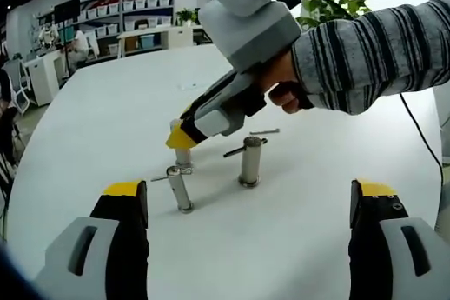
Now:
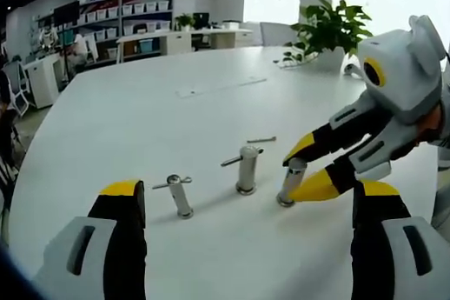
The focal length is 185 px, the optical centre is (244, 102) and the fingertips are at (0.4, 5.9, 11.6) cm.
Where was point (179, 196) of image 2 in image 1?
[179, 189]
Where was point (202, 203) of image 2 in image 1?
[204, 196]
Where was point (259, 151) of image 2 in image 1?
[262, 141]
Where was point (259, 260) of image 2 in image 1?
[261, 257]
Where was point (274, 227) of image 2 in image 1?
[276, 222]
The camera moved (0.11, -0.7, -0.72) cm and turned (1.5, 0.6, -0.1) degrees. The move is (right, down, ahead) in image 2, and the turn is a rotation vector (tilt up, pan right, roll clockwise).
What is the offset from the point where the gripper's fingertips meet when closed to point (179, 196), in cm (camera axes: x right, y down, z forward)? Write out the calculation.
In image 1: (179, 189)
Lens distortion: too large to triangulate
Depth by eye: about 15.5 cm
Right of the camera: about -6.3 cm
Down from the camera: about 9.0 cm
Offset = (right, down, depth) - fingertips = (-6.3, 9.0, 15.5) - (0.4, 5.9, 11.6) = (-6.7, 3.1, 3.9) cm
Would the fingertips close on that exact spot? no
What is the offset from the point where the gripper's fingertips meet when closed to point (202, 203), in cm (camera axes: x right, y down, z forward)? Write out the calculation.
In image 1: (204, 196)
Lens distortion: too large to triangulate
Depth by eye: about 19.3 cm
Right of the camera: about -4.9 cm
Down from the camera: about 11.9 cm
Offset = (right, down, depth) - fingertips = (-4.9, 11.9, 19.3) - (0.4, 5.9, 11.6) = (-5.3, 6.0, 7.7) cm
Would the fingertips close on that exact spot? no
